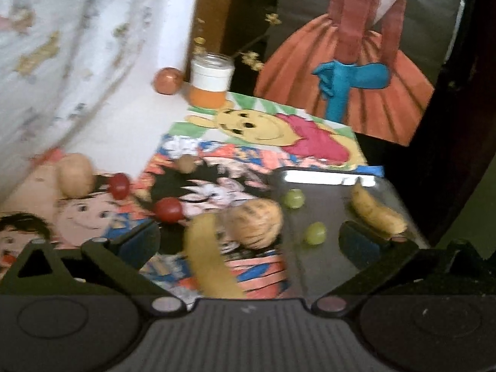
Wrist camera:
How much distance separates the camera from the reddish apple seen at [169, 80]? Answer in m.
0.589

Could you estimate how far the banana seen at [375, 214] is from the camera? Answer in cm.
34.8

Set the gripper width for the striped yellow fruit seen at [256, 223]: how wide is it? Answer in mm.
57

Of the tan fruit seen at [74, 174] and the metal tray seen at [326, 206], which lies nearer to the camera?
tan fruit

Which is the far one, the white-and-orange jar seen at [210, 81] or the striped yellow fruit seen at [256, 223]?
white-and-orange jar

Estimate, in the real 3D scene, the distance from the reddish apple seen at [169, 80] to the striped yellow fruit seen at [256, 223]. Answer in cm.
43.3

